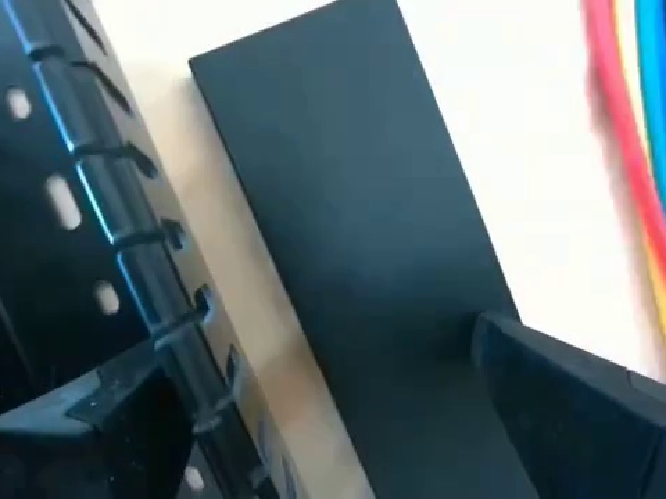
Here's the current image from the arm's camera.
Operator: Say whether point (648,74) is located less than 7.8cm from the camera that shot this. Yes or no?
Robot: No
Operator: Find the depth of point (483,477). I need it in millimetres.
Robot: Somewhere near 121mm.
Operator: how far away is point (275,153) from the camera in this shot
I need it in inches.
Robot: 4.3in.
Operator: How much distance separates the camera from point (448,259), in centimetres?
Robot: I'd estimate 11.6cm.
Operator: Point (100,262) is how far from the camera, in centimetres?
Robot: Close to 12.8cm.
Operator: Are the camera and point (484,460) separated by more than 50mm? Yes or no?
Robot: Yes
